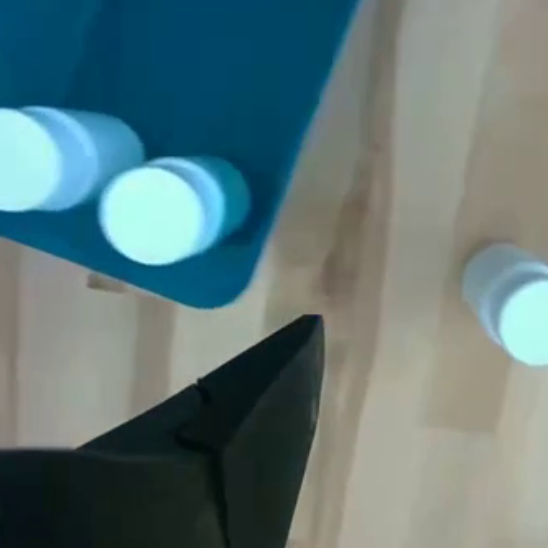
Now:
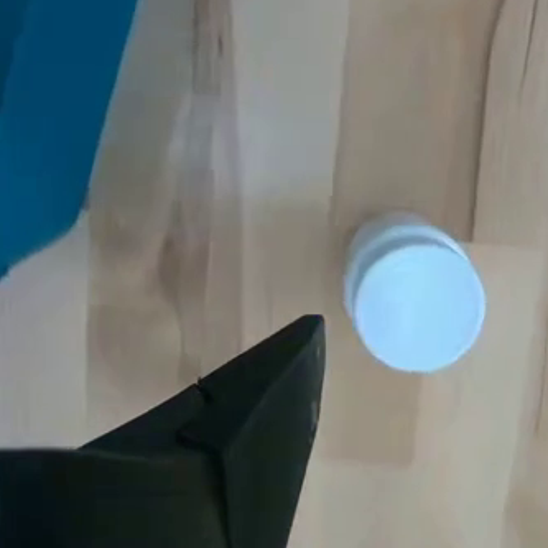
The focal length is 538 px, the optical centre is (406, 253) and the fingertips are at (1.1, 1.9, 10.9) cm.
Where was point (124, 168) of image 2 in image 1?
[305, 201]
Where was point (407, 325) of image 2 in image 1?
[516, 323]
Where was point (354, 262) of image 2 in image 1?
[471, 277]
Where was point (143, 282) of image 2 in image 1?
[310, 284]
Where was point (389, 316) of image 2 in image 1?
[501, 317]
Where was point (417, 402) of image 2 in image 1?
[505, 385]
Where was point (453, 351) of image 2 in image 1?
out of view
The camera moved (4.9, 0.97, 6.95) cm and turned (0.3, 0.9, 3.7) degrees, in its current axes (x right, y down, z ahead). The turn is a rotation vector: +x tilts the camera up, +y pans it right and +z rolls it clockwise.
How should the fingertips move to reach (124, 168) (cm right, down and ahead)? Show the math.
In image 1: (305, 201)
Lens distortion: small
With the camera's turn undone = (305, 201) rotated by (-0.3, -0.9, -3.7) degrees = (293, 211)
Disparity in x = 293 − 124 = 169 px
Pixels from centre = 293 − 406 = -113 px
Depth = (focal length × move right − pixels from centre × move ahead) ÷ disparity = (538 × 4.9 − (-113) × 6.95) ÷ 169 = (2636.2 − (-785.35)) ÷ 169 = 3421.55 ÷ 169 = 20.2 cm
Right of the camera = (x − centre x) × depth ÷ focal length = (124 − 406) × 20.2 ÷ 538 = -10.6 cm
Down from the camera = (y − centre y) × depth ÷ focal length = (168 − 253) × 20.2 ÷ 538 = -3.2 cm
Offset = (right, down, depth) − fingertips = (-10.6, -3.2, 20.2) − (1.1, 1.9, 10.9) = (-11.7, -5.1, 9.3) cm
Between the fingers? no
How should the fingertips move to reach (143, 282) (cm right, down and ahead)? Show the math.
In image 1: (310, 284)
Lens distortion: small
With the camera's turn undone = (310, 284) rotated by (-0.3, -0.9, -3.7) degrees = (304, 293)
Disparity in x = 304 − 143 = 161 px
Pixels from centre = 304 − 406 = -102 px
Depth = (focal length × move right − pixels from centre × move ahead) ÷ disparity = (538 × 4.9 − (-102) × 6.95) ÷ 161 = (2636.2 − (-708.9)) ÷ 161 = 3345.1 ÷ 161 = 20.8 cm
Right of the camera = (x − centre x) × depth ÷ focal length = (143 − 406) × 20.8 ÷ 538 = -10.2 cm
Down from the camera = (y − centre y) × depth ÷ focal length = (282 − 253) × 20.8 ÷ 538 = 1.1 cm
Offset = (right, down, depth) − fingertips = (-10.2, 1.1, 20.8) − (1.1, 1.9, 10.9) = (-11.3, -0.8, 9.9) cm
Between the fingers? no
